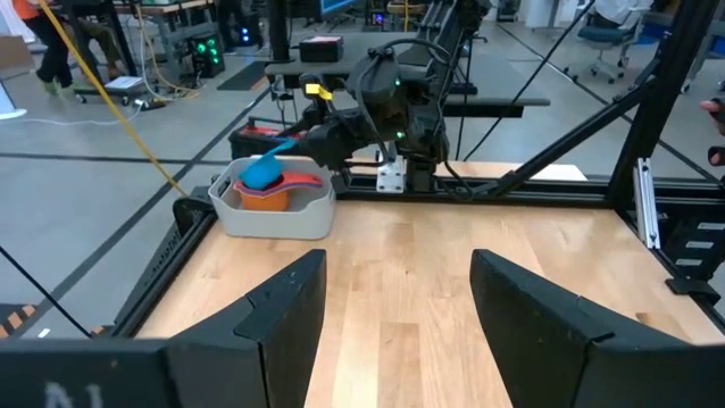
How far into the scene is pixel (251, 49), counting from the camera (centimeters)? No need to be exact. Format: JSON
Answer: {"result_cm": 566}
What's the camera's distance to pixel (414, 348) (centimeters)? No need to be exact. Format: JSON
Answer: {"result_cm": 43}
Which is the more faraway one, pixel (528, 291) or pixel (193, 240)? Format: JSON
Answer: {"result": "pixel (193, 240)"}
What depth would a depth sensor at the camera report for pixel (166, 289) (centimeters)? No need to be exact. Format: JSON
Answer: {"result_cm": 51}
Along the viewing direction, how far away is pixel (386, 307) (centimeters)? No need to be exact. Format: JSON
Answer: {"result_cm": 48}
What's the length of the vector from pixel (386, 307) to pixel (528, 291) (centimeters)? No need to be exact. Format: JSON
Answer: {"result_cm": 42}
